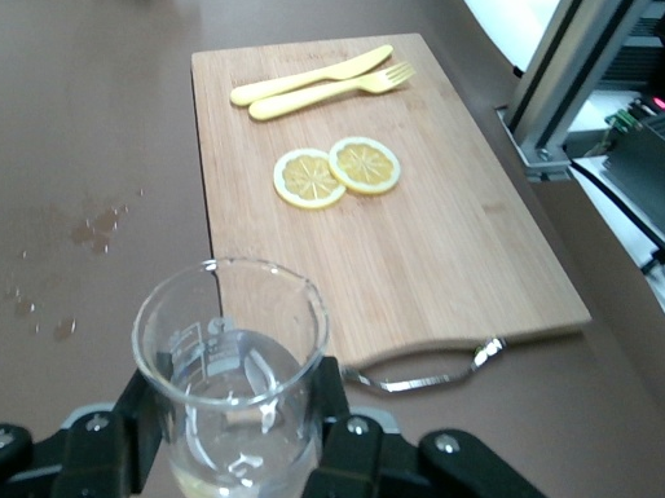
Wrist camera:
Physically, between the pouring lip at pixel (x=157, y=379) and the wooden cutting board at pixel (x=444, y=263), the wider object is the wooden cutting board.
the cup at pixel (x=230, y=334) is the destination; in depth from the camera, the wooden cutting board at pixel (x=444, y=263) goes closer
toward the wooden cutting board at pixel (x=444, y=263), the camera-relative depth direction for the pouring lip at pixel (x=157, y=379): farther
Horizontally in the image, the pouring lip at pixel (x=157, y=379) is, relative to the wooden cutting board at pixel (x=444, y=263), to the left.
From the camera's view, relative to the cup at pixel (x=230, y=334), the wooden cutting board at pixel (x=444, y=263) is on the right.
